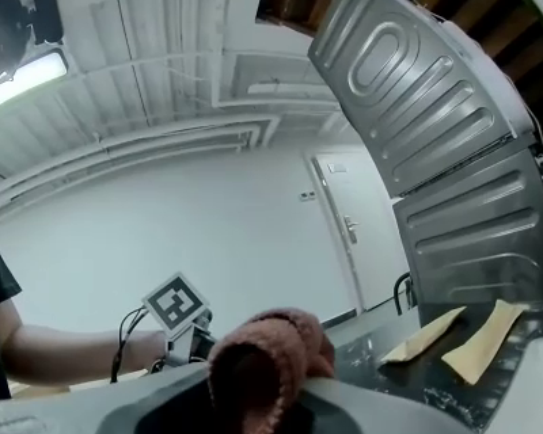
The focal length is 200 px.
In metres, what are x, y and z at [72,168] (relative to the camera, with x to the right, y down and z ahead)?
(-1.979, -0.624, 1.556)

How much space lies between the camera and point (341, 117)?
270.7cm

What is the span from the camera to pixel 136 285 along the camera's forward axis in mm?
1626

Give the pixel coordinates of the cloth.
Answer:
[258, 362]

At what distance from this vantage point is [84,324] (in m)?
1.318

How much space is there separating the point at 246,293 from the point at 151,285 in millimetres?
948

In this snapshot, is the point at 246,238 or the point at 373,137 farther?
the point at 246,238

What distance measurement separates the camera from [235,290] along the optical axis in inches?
73.93

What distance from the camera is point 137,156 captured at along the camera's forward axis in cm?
196.5

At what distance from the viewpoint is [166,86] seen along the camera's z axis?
170.7cm

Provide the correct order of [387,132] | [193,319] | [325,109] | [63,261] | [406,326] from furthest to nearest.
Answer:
1. [325,109]
2. [63,261]
3. [387,132]
4. [406,326]
5. [193,319]

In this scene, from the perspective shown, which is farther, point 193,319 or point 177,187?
point 177,187

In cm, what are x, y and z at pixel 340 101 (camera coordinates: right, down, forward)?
(31.6, -52.6, 91.4)

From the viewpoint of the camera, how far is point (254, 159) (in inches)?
98.44

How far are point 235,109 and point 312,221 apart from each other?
149.8 cm

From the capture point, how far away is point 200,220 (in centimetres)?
204.3

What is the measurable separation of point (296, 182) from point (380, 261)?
1.412 m

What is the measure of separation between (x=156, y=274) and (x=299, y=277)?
1464 mm
